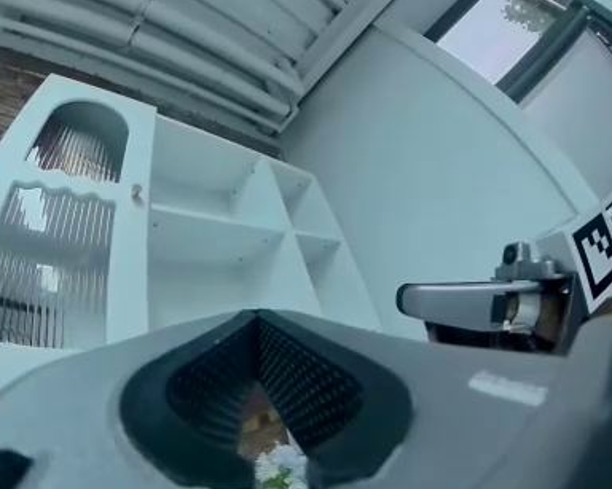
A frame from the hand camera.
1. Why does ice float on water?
Ice floats because it is less dense than liquid water.
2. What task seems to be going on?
The gripper may be handling or reaching for some white flowers, though the task isn't certain.
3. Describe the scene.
A gripper with dark, textured finger pads is in the foreground, with white flowers visible just below it. Behind it stands a white cabinet with empty open shelves and a ribbed glass door. Another robotic device with a black-and-white marker is on the right, and white pipes or beams run across the ceiling.
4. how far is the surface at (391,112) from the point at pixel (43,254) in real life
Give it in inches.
Close to 58 inches.
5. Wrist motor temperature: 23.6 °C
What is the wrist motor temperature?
23.6 °C
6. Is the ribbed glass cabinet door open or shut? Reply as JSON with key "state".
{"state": "shut"}
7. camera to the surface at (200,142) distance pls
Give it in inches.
Roughly 25 inches.
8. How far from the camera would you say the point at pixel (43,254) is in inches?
Roughly 13 inches from the viewpoint.
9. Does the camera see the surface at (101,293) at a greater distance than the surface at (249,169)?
No
